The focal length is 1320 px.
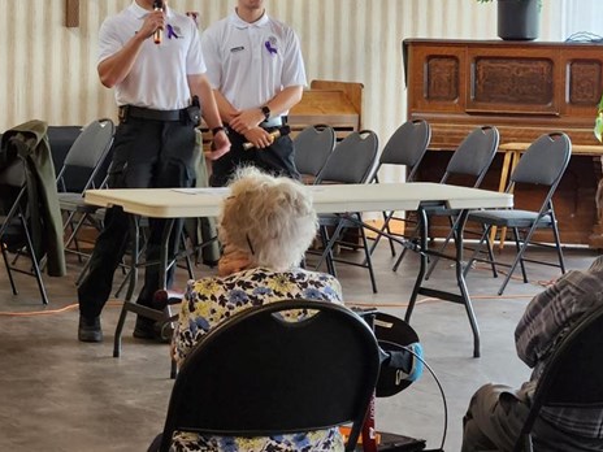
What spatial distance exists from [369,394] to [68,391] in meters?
2.62

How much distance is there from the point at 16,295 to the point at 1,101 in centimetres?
264

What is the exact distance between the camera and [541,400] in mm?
2827

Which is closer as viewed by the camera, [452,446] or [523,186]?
[452,446]

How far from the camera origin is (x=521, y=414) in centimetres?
305

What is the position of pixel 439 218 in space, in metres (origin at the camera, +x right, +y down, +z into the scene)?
(1.01, -0.05, 9.67)

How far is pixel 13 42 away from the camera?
9.52 meters

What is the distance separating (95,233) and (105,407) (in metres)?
4.63

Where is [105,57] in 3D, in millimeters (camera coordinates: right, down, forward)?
(-858, -738, 5806)

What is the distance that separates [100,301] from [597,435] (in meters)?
3.32

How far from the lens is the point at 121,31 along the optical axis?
5.84 m

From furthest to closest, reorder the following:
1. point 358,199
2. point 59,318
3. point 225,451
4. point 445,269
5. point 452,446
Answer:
point 445,269
point 59,318
point 358,199
point 452,446
point 225,451

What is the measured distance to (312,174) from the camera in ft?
28.0

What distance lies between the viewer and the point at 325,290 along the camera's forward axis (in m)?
2.77

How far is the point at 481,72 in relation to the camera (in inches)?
374

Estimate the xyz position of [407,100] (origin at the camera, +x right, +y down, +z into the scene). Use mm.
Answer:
(773, -915, 9644)

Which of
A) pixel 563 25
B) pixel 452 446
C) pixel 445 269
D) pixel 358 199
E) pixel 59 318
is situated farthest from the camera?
pixel 563 25

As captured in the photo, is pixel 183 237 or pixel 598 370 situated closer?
pixel 598 370

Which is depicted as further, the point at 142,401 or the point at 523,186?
the point at 523,186

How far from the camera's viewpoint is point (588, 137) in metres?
9.19

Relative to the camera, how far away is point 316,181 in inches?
324

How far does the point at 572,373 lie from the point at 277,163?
3533mm

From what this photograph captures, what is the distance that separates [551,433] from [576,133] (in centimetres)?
646
